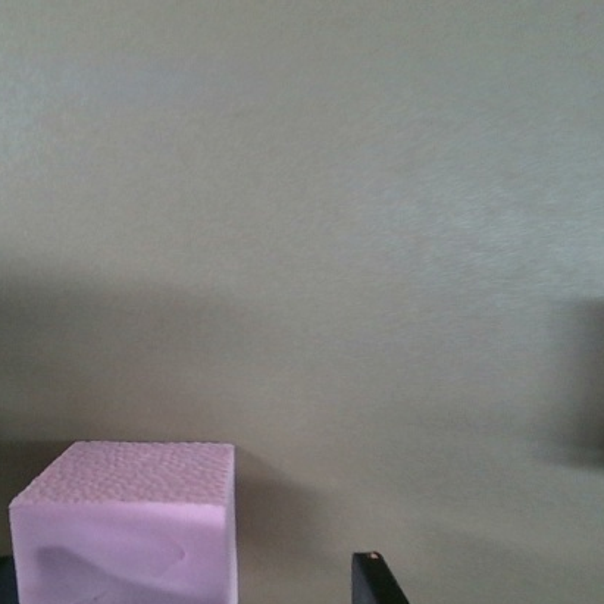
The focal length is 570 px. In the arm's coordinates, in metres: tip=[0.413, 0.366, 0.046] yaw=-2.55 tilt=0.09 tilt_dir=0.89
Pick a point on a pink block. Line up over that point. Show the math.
Pink block: pixel (124, 528)
Spot straight below the gripper: (186, 562)
Offset right in the picture ≈ -0.015 m
Offset up in the picture ≈ 0.014 m
Picture right, in the arm's axes = (cos(yaw), sin(yaw)) = (cos(-2.55), sin(-2.55)) = (-0.830, -0.558)
Picture up, in the arm's axes = (-sin(yaw), cos(yaw)) = (0.558, -0.830)
Move = offset right × picture right + offset up × picture up = -0.015 × (-0.830, -0.558) + 0.014 × (0.558, -0.830) = (0.020, -0.003) m
New position = tip + move = (0.413, 0.366) + (0.020, -0.003) = (0.433, 0.363) m
Distance to move = √(0.020² + (-0.003)²) = 0.02022 m
Lined up before moving (within 0.02 m)? 0.02022 ≥ 0.02, so no
